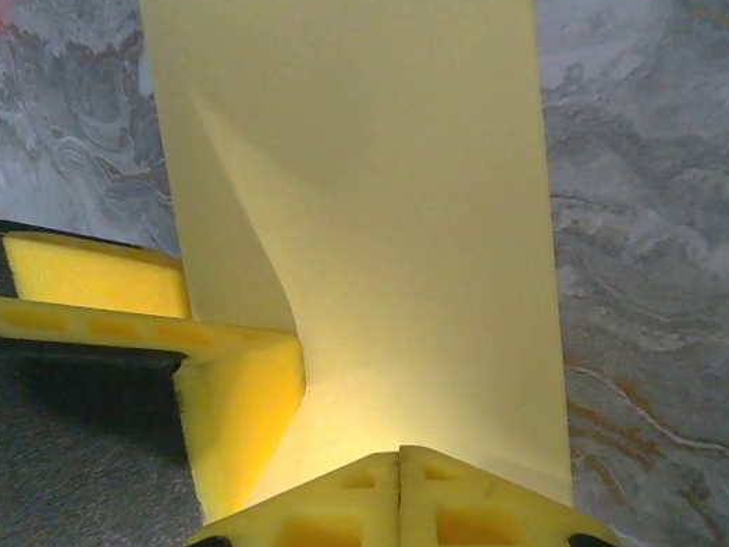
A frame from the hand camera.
lens-to-point at 105,38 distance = 18.6 cm
measured depth of the point at 313,139 = 11.9 cm
nearer of the point at 84,518 and the point at 273,131 = the point at 84,518
farther from camera (the point at 386,252 vs the point at 36,63) = the point at 36,63
distance from camera to the point at 394,199 = 10.8 cm
the point at 394,199–the point at 313,139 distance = 2.5 cm
